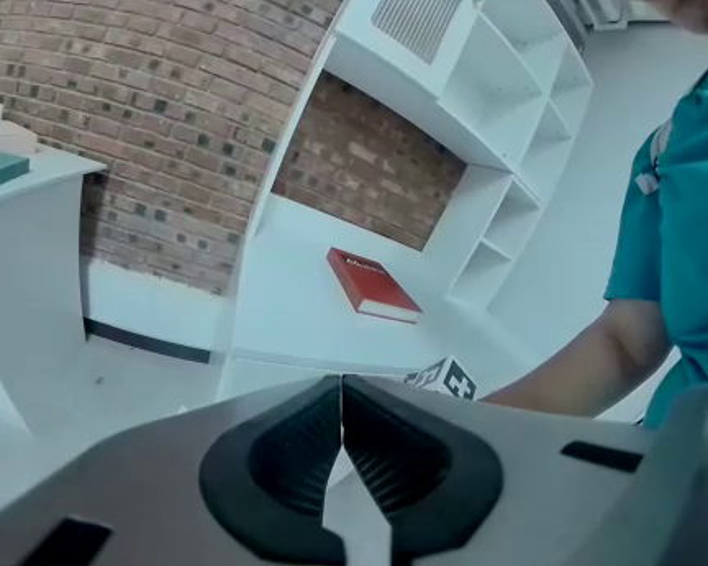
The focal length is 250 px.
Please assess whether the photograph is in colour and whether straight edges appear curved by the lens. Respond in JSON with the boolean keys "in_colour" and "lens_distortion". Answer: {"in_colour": true, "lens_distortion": true}
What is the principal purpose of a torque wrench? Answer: Tightening fasteners to a specified torque
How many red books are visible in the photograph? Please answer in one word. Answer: One
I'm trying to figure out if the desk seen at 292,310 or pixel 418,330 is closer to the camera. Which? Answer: the desk seen at 292,310
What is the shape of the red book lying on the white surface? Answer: The red book has the shape of a flat rectangular block.
